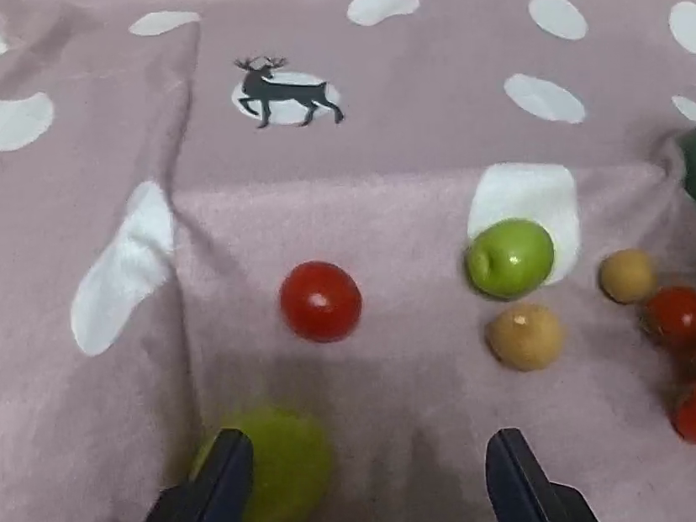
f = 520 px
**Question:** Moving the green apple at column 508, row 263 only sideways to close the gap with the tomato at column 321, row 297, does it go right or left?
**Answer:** left

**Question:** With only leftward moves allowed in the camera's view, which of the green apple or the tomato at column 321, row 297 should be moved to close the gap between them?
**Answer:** the green apple

